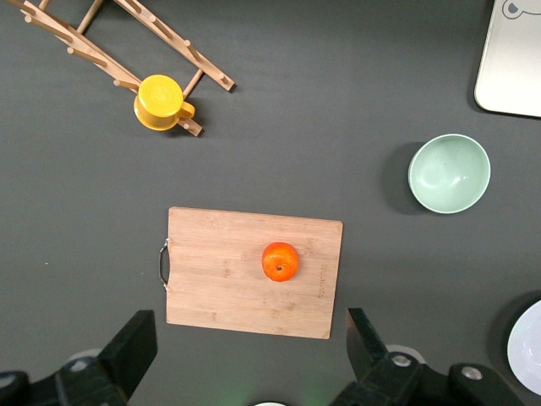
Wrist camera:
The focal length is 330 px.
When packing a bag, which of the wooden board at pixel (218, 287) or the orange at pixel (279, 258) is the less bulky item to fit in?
The orange.
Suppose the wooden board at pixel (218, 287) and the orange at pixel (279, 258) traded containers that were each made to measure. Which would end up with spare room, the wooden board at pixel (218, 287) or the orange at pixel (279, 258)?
The orange.
